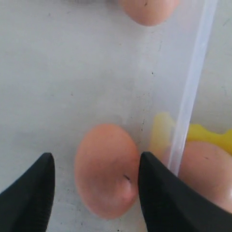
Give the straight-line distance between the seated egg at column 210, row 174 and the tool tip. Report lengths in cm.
5.6 cm.
